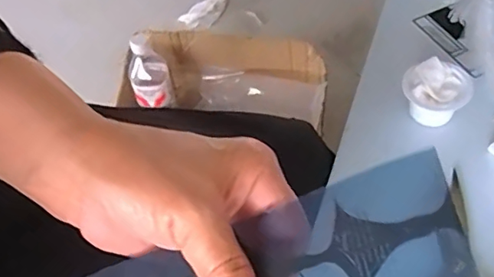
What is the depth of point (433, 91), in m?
0.405
